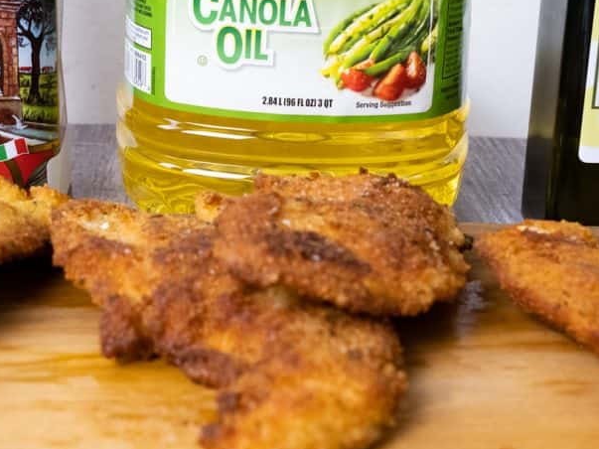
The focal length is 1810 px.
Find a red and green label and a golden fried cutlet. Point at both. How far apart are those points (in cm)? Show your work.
Red and green label: at (297, 28), depth ~ 65.3 cm
Golden fried cutlet: at (233, 340), depth ~ 53.2 cm
Gap in the image plane ~ 10.2 cm
Depth gap = 65.3 - 53.2 = 12.1 cm
Distance = sqrt(gap in the image plane**2 + depth gap**2) = sqrt(10.2**2 + 12.1**2) = 15.8 cm
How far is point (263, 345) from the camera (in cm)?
52.6
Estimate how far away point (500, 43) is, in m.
0.820
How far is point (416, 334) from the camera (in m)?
0.576
